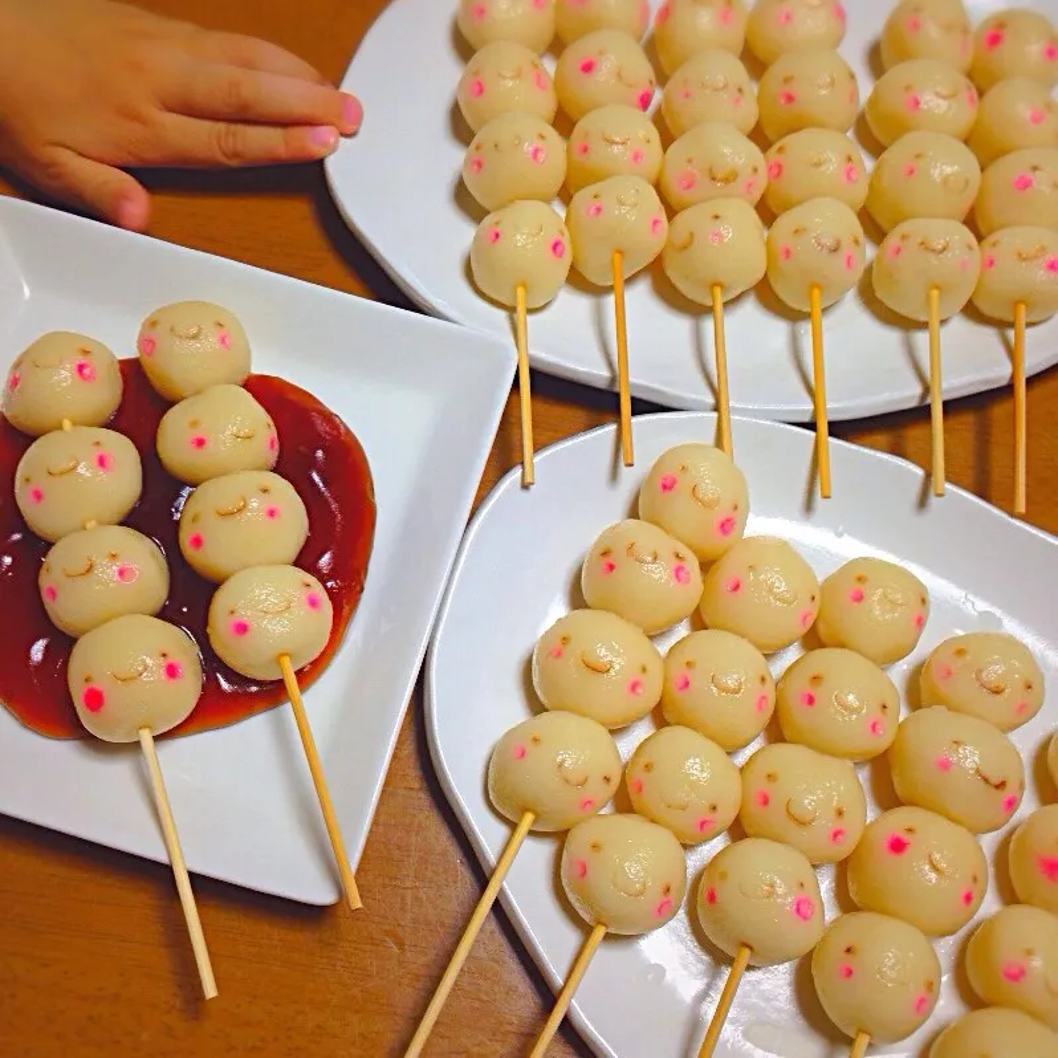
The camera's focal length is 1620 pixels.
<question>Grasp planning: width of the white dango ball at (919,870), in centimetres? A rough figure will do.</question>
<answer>3 cm</answer>
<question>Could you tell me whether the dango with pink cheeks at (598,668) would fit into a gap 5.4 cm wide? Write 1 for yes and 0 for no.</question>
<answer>1</answer>
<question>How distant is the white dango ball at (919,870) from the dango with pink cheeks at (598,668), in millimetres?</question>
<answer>85 mm</answer>
